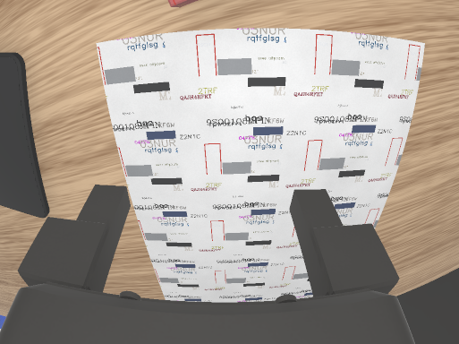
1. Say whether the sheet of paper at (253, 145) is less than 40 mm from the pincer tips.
No
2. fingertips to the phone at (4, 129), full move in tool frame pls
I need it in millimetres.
157 mm to the left; 0 mm up; 64 mm forward
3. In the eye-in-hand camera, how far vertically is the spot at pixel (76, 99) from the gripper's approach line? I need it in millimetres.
16 mm up
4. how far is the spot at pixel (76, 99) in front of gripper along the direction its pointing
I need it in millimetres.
71 mm
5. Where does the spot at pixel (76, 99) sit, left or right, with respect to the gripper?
Left
